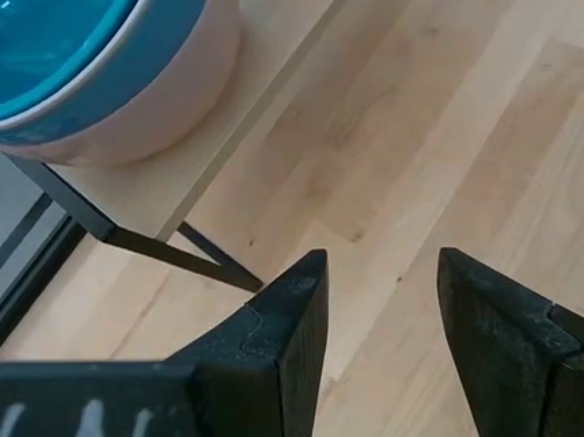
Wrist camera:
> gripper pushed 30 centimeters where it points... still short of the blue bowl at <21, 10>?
no
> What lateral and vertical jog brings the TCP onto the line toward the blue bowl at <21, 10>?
left by 18.7 centimeters, up by 7.0 centimeters
